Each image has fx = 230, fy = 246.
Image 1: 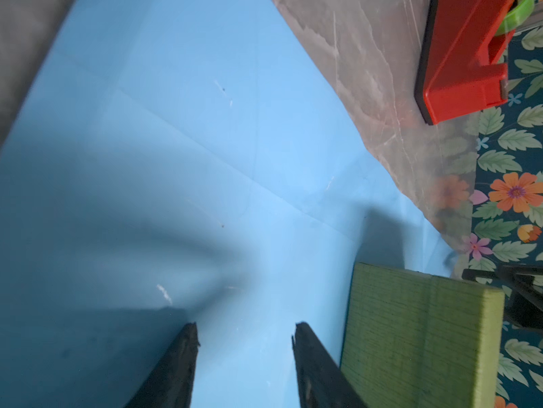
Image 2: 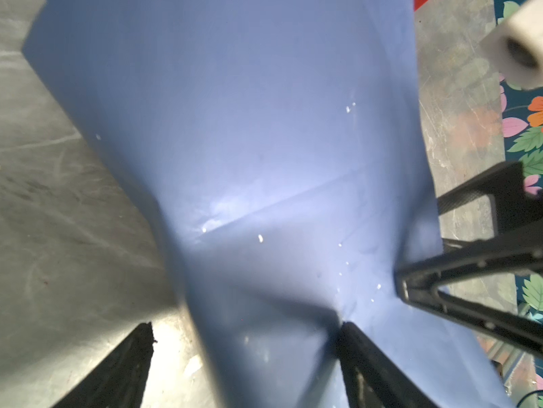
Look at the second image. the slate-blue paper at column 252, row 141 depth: 6.7 cm
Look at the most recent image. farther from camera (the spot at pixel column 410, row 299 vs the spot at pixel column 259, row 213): the spot at pixel column 410, row 299
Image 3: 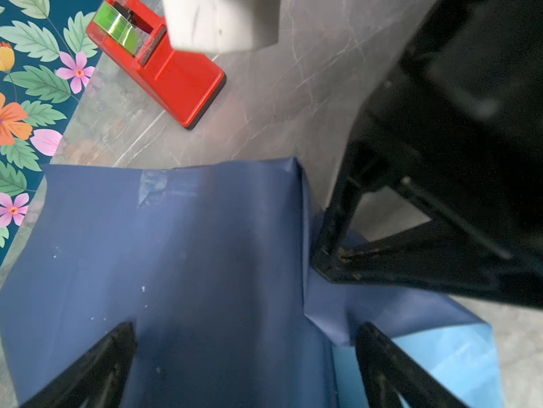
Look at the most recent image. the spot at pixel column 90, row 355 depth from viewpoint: 6.9 cm
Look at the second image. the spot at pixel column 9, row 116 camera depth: 8.9 cm
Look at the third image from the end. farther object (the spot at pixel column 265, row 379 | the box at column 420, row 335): the box at column 420, row 335
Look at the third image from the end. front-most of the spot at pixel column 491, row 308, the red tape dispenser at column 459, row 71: the spot at pixel column 491, row 308
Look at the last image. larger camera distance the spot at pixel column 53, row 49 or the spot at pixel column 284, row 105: the spot at pixel column 53, row 49
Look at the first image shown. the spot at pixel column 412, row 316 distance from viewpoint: 14.8 cm
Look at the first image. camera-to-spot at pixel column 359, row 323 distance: 16.8 cm
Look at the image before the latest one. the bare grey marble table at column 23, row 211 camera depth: 9.1 cm
